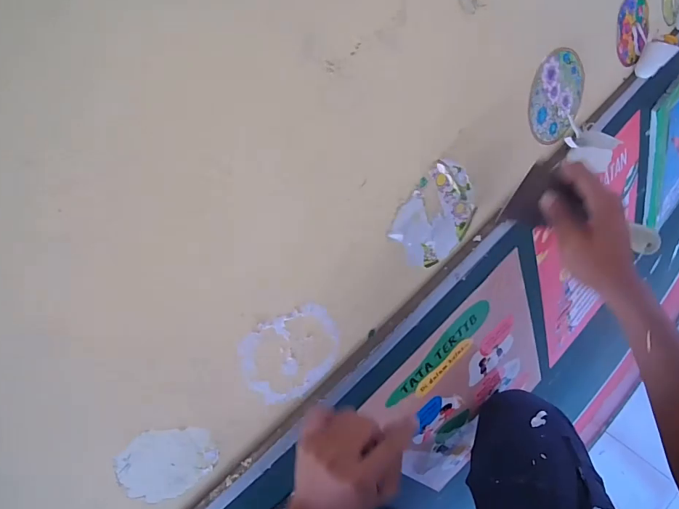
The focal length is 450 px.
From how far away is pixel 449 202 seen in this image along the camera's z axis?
1.377ft

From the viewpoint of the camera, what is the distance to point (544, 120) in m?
0.444

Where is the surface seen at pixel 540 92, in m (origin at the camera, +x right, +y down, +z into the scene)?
(0.209, -0.177, 0.420)

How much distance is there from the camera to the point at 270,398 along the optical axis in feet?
1.326

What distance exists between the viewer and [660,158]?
2.170 feet

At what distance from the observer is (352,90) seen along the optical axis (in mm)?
306

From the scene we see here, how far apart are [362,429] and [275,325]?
0.111 meters

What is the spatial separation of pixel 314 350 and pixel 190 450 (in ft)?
0.523

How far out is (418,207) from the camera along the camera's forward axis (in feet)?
1.305

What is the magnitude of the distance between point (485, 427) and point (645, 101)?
23.07 inches

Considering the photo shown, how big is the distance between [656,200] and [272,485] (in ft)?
2.852

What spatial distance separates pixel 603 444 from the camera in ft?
6.434

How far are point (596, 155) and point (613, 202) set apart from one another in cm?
15.1

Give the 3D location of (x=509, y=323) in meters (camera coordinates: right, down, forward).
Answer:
(0.237, 0.097, 0.587)

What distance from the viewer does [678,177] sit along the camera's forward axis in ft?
2.521

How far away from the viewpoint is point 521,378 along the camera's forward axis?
28.36 inches

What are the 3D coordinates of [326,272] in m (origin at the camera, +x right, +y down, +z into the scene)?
(-0.011, 0.015, 0.373)

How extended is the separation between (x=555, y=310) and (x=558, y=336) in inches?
3.87
